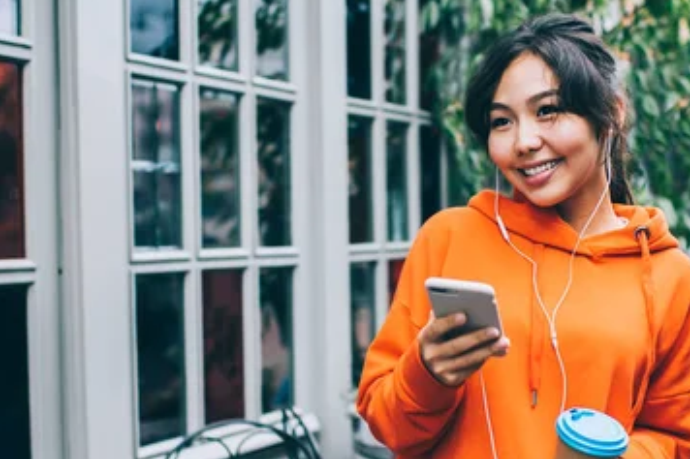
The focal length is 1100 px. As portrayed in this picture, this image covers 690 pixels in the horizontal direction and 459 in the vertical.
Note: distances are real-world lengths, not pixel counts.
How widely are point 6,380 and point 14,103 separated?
70cm

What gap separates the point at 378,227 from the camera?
4.18 meters

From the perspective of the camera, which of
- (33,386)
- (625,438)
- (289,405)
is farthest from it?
(289,405)

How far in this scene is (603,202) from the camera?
189 centimetres

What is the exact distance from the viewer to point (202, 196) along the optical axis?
3479 millimetres

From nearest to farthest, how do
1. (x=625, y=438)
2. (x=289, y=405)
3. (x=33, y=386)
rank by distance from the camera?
(x=625, y=438) < (x=33, y=386) < (x=289, y=405)

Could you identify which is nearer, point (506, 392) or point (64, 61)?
point (506, 392)

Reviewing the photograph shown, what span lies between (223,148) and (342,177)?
53 cm

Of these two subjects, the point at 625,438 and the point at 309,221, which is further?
the point at 309,221

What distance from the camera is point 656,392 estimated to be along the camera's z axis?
1804 millimetres

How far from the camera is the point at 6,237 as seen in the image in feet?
9.30

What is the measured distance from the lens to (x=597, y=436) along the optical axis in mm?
1561

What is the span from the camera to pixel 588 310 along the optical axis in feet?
5.71

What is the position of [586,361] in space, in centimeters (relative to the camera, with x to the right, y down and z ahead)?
(38, 21, 171)

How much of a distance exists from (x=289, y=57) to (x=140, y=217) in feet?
2.94

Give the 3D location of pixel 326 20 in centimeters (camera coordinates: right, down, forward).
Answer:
(-6, -72, 385)

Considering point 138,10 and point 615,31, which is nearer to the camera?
point 138,10

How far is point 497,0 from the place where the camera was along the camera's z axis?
4320mm

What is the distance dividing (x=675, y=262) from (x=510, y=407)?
387mm

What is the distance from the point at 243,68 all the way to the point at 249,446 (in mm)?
1220

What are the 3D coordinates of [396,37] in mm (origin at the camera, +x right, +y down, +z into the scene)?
(203, -748, 4328)

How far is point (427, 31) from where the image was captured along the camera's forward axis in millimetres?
4490

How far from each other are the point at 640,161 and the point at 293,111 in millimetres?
1500
